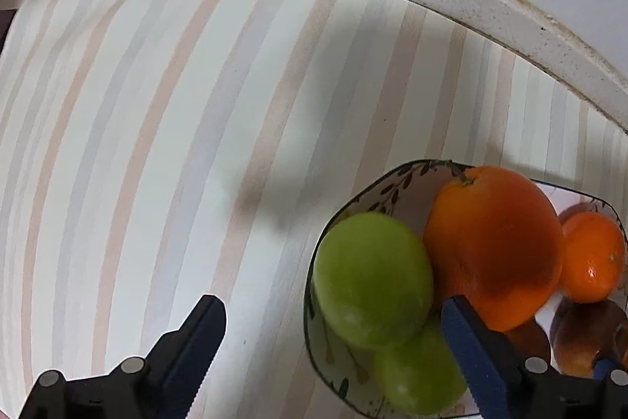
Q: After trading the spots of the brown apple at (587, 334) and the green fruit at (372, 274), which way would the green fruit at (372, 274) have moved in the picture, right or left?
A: Right
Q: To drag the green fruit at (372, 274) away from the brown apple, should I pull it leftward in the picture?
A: Yes
